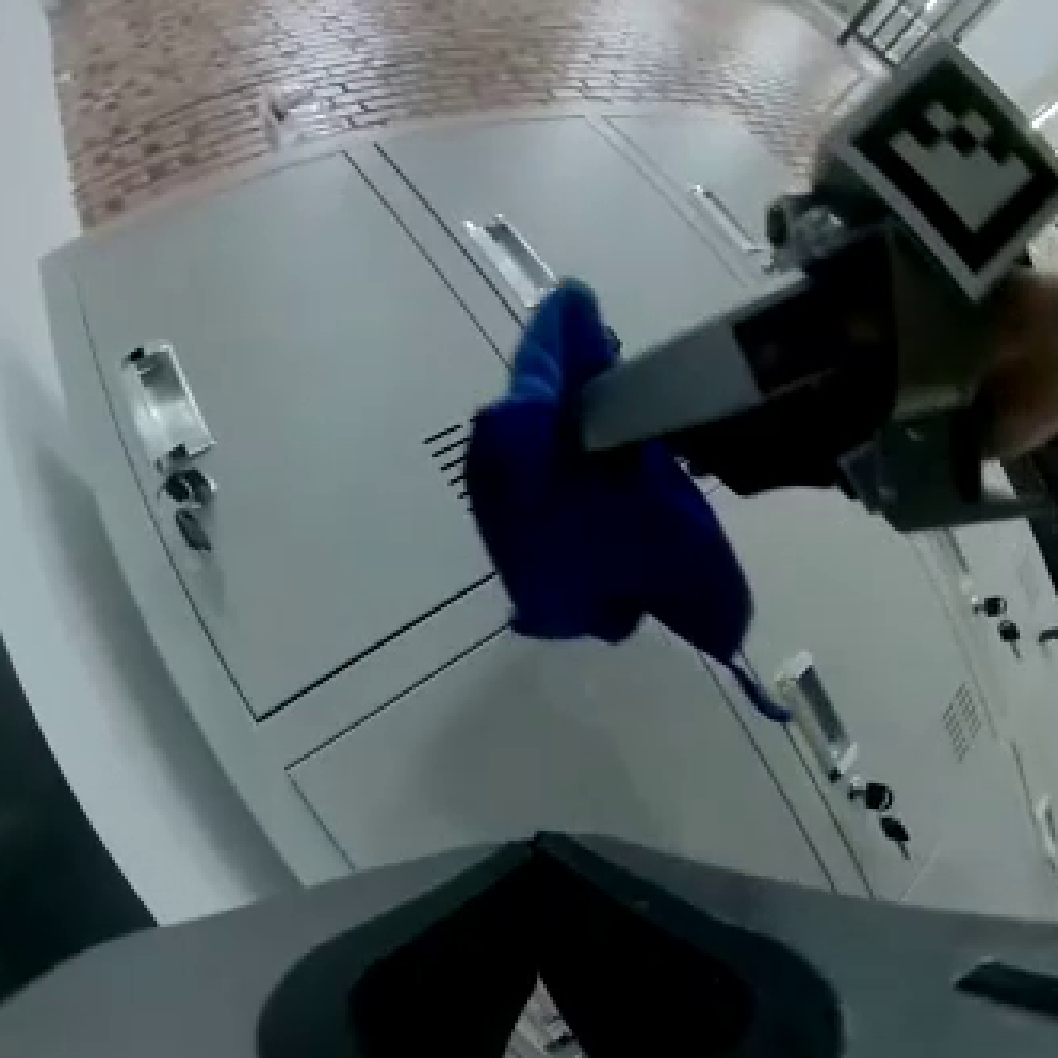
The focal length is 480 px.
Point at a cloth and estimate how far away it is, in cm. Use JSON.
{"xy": [599, 541], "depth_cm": 18.7}
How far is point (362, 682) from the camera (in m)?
0.27
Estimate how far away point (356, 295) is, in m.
0.31
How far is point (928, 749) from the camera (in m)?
0.38
